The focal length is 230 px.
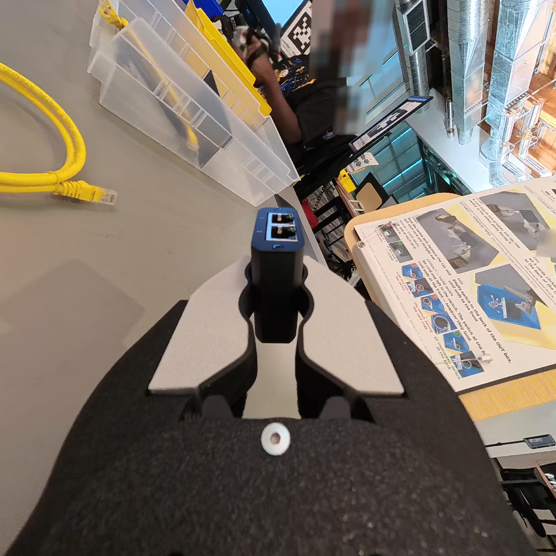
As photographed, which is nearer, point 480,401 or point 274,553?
point 274,553

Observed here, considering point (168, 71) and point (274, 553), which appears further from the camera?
point (168, 71)

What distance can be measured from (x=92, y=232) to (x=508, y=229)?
0.564 m

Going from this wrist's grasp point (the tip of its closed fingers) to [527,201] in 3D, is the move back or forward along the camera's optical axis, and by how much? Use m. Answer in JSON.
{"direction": "forward", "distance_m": 0.262}

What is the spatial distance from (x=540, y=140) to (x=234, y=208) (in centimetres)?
588.3

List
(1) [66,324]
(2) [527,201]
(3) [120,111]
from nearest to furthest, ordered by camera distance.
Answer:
(1) [66,324]
(3) [120,111]
(2) [527,201]

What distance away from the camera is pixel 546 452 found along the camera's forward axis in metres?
3.731

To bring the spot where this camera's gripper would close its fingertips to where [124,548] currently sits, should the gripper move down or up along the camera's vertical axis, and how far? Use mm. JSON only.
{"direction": "down", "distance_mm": 53}

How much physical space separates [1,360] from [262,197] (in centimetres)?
39.8

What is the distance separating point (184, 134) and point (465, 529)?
39.2cm

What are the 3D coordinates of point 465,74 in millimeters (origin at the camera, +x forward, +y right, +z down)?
(3346, 2690, -2923)

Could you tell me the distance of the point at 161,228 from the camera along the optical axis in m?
0.245

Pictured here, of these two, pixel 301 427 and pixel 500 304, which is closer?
pixel 301 427

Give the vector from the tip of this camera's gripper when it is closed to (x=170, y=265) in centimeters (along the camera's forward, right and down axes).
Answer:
(8.7, -10.6, -0.2)

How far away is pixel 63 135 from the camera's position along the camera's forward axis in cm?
19.1

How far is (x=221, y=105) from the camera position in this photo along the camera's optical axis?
0.942 feet

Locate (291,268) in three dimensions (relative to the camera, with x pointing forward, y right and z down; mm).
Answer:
(93, 5, -4)

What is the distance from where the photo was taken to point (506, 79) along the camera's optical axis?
2.849 metres

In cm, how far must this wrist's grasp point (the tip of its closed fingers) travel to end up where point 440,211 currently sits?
41.4

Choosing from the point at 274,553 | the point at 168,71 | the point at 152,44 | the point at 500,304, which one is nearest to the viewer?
the point at 274,553

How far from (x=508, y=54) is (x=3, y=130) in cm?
442.8

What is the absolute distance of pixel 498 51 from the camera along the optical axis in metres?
2.722

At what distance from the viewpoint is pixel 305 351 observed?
73mm

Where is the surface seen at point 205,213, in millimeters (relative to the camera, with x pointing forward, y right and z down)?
(322, -100, -89)

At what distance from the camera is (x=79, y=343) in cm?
14.5

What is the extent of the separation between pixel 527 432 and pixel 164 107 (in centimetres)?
661.5

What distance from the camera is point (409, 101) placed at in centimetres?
99.6
